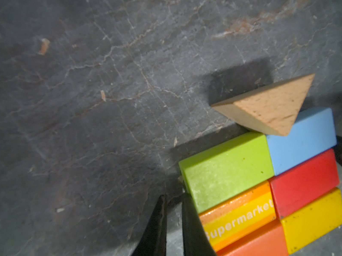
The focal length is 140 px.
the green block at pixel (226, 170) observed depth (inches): 3.6
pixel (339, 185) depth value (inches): 5.3
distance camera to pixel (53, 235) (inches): 3.5
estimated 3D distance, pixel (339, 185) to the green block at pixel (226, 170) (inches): 5.3
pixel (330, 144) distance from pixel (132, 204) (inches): 6.1
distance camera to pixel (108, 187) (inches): 3.7
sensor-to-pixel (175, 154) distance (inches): 4.0
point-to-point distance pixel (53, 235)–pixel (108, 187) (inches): 1.6
